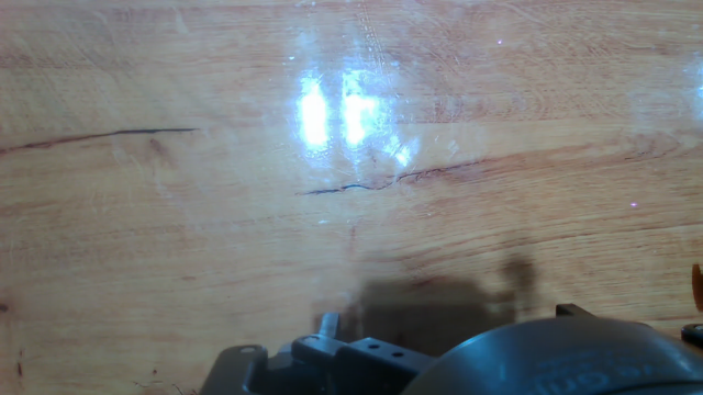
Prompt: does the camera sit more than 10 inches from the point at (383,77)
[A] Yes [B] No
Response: [A]

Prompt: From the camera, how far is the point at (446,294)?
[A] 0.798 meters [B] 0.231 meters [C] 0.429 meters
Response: [C]

